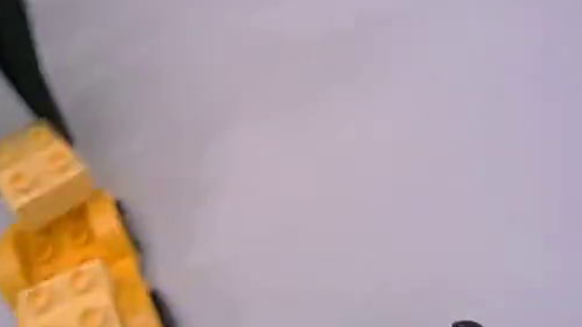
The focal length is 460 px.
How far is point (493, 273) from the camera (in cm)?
19.5
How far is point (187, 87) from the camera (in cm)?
28.0
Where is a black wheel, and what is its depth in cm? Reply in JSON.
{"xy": [167, 318], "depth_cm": 18.3}
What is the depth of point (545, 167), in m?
0.222
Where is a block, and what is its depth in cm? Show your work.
Pixel: (36, 171)
Edge pixels: (0, 195), (74, 152)
Size in pixels = √((74 - 0)² + (195 - 152)²) = 86 px
Real size ≈ 3.2 cm
Distance = focal length · real size / size in pixels = 460 · 3.2 / 86 = 17.1 cm
